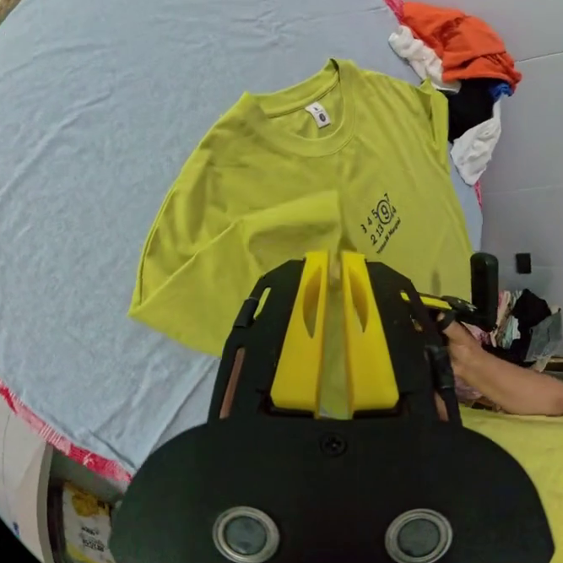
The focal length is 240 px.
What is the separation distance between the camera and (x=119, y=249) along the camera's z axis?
7.53 inches

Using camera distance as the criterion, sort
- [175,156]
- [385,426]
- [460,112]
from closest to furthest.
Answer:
[385,426] → [175,156] → [460,112]

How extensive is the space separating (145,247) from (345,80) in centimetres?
35.4

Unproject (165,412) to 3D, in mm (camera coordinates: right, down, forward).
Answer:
(-126, 136, 220)

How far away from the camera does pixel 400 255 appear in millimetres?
380

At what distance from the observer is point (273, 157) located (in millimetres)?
248

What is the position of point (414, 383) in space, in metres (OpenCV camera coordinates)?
(0.038, 0.032, 0.060)

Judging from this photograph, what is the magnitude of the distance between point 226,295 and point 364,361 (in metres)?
0.186

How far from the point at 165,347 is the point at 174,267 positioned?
7.8 centimetres

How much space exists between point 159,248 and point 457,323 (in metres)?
0.372

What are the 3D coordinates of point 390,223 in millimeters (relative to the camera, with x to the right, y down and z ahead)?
(179, -96, 358)

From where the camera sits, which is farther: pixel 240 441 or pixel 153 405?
pixel 153 405

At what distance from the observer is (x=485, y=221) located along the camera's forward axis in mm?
900

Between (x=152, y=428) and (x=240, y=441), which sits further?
(x=152, y=428)

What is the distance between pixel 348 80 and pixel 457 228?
46.9 centimetres

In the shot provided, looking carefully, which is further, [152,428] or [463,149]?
[463,149]

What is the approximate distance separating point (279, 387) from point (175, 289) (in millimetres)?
171

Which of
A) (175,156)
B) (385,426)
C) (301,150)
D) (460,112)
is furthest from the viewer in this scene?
(460,112)

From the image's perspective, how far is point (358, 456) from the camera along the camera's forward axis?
45 mm

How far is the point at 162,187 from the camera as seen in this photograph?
0.663 feet

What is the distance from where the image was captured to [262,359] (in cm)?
7.6

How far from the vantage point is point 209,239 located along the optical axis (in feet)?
0.747

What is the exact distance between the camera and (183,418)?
230 millimetres
